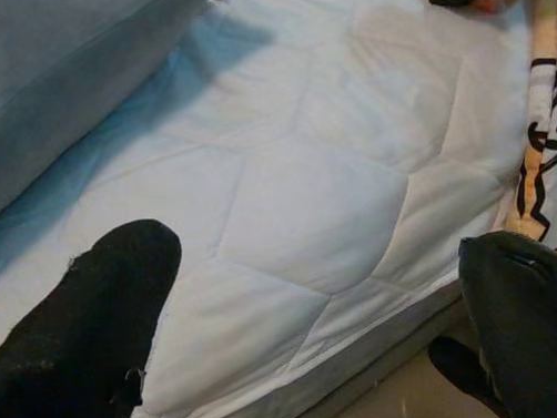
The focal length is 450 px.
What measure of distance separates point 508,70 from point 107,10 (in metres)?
0.304

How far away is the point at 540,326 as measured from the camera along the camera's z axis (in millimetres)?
74

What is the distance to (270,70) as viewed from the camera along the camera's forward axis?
1.240 ft

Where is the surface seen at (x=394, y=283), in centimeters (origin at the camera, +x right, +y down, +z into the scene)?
(9.3, 6.0, 36.5)

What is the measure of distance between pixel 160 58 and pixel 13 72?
0.389ft

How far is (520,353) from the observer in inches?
3.09

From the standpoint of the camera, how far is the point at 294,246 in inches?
12.76

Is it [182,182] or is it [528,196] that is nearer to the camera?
[182,182]

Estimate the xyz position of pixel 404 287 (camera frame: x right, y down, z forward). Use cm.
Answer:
(10.3, 6.5, 37.3)

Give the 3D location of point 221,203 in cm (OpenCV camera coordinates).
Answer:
(-4.2, -0.4, 33.0)

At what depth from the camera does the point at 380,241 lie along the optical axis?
0.342 metres

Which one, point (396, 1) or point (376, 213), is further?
point (396, 1)

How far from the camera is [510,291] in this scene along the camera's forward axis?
3.22 inches

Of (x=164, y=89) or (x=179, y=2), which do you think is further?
(x=164, y=89)

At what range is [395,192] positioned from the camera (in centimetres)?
34.4

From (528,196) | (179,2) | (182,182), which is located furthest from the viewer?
(528,196)

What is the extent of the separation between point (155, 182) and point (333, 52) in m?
0.182

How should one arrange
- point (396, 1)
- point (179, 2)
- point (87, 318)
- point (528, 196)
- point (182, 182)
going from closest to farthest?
point (87, 318) < point (179, 2) < point (182, 182) < point (528, 196) < point (396, 1)

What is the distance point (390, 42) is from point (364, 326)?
23.9cm

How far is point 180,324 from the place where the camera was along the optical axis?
30.4 cm

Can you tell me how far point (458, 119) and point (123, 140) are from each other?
0.266 meters

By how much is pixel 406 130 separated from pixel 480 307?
27.9 centimetres

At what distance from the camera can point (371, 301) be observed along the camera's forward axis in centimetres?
36.1
